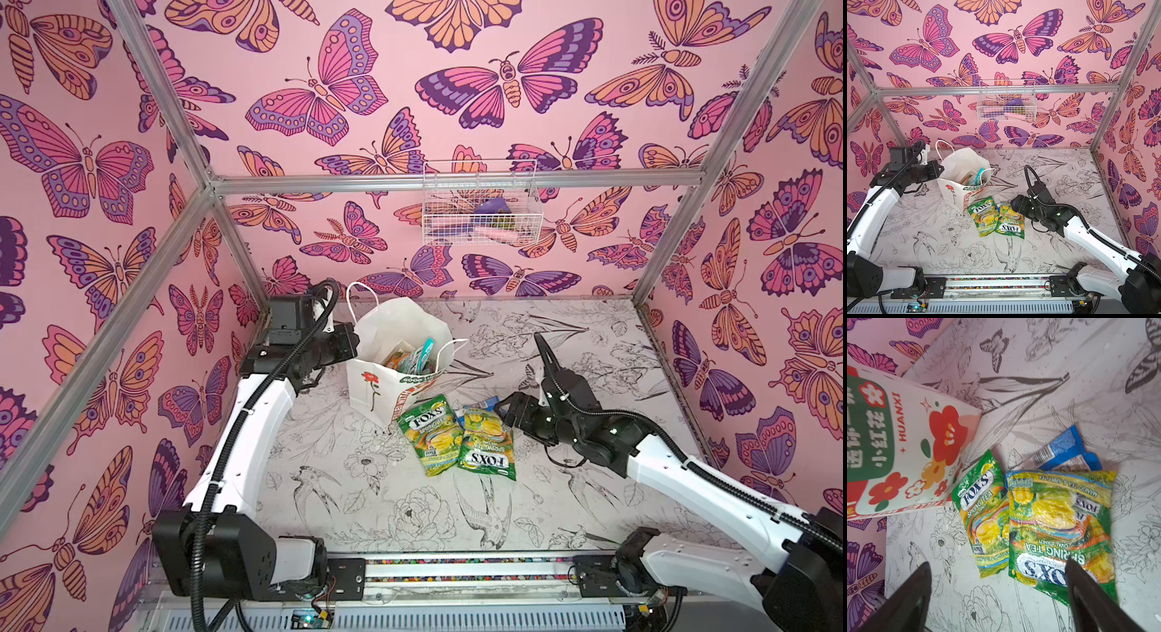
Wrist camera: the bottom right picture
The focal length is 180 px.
In this image, the bag at [859, 440] sits on the gripper's left.
Moving straight along its axis, the tool tip reaches the level of the bag at [859, 440] after 9.2 cm.
The up/down offset of the bag at [859, 440] from the tool axis, in the gripper's frame, is 3.9 cm up.
